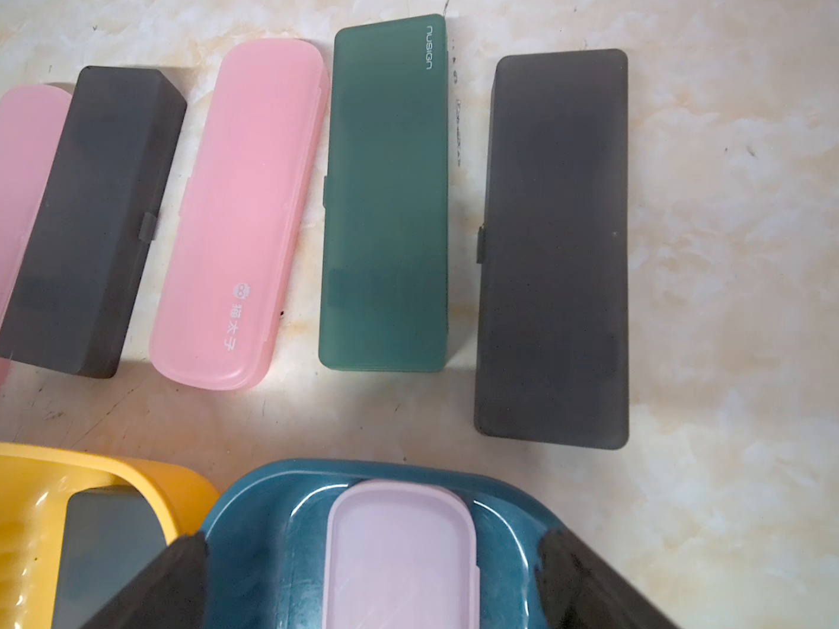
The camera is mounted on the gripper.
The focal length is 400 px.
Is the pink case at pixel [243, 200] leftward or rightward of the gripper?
Left.
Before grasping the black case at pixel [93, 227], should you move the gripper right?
No.
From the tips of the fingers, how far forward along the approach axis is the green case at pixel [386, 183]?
About 186 mm.
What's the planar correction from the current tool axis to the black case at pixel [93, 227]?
Left 190 mm, up 32 mm.
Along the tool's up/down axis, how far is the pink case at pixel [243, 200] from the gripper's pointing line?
Up 48 mm.
